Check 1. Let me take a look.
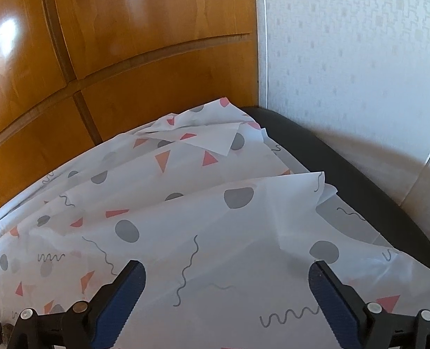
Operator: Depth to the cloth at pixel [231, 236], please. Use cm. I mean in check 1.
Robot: 22.2 cm
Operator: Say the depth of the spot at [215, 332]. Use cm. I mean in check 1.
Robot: 16.2 cm
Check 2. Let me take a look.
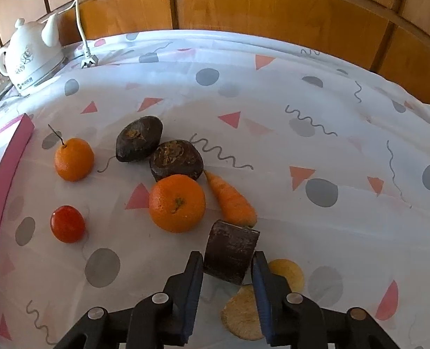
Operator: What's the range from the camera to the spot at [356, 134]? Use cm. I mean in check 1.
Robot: 30.7 cm
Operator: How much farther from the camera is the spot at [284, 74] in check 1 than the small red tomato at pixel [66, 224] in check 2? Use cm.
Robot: 28.1 cm
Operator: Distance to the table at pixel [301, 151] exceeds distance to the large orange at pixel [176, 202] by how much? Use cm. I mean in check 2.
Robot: 6.8 cm
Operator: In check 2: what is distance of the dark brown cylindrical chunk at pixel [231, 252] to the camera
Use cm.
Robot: 11.3 cm
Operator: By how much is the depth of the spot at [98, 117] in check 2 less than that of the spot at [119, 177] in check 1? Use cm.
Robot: 7.2 cm
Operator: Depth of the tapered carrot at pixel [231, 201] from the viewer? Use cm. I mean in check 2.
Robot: 14.8 cm
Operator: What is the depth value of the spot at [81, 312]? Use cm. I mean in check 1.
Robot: 5.9 cm
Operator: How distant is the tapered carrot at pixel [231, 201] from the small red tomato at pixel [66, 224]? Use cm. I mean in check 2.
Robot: 12.5 cm
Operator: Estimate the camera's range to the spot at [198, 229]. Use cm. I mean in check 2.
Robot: 15.1 cm
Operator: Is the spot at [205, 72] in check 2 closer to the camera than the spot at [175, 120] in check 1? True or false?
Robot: true
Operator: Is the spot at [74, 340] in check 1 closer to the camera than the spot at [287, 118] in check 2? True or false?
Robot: true
